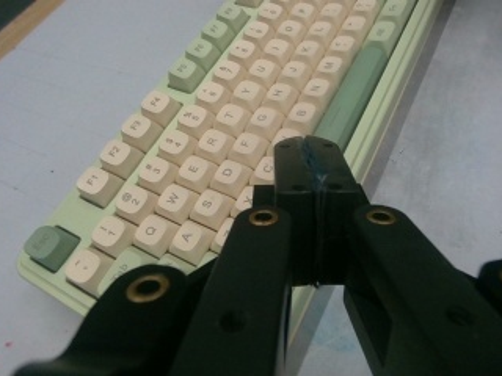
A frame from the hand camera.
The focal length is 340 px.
[INFO] the keyboard at (294, 68) to the Ctrl key at (50, 245) straight line: 16cm
[INFO] the keyboard compared to the Ctrl key at (50, 245), nearer: The Ctrl key
[INFO] the Ctrl key at (50, 245) width: 2cm
